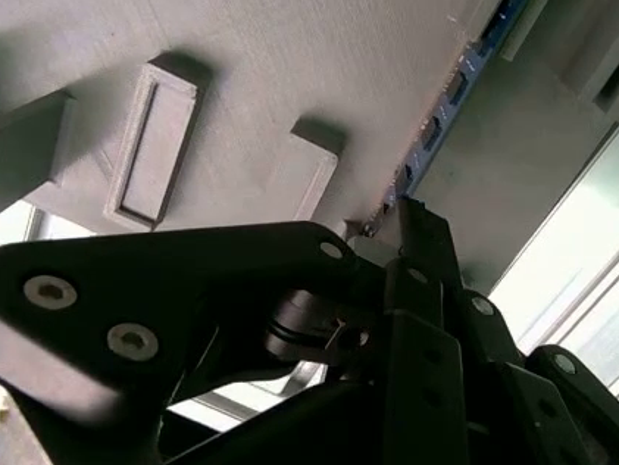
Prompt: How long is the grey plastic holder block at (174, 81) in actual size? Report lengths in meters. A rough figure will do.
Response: Approximately 0.06 m.

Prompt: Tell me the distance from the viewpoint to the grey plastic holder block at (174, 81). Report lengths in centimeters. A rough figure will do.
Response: Approximately 17 cm.

